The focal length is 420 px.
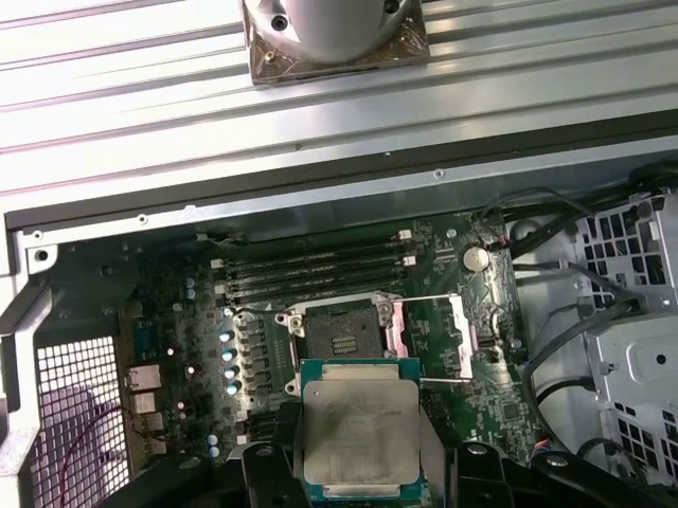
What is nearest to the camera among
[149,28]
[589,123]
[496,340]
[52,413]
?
[589,123]

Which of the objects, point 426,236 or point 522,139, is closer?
point 522,139

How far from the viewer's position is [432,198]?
0.896 ft

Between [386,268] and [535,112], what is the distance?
0.192 meters

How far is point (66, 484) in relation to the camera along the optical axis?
232 millimetres

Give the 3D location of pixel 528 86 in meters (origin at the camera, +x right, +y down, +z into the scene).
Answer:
(0.169, -0.152, 0.368)

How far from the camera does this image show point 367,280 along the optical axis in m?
0.335

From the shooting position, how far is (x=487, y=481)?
0.096 meters

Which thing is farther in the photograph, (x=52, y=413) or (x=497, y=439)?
(x=497, y=439)

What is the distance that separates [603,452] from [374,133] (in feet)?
1.070

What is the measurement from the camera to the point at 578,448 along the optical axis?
0.337 meters

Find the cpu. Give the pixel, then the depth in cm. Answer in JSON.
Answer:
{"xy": [358, 436], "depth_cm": 15.7}

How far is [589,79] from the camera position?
365 mm

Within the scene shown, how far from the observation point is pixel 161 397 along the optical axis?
0.316 metres

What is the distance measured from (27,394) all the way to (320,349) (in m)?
0.188

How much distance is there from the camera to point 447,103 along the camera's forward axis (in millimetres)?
370

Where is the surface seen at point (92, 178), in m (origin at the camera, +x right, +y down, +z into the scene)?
(-0.216, -0.071, 0.369)

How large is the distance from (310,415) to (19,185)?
0.357m
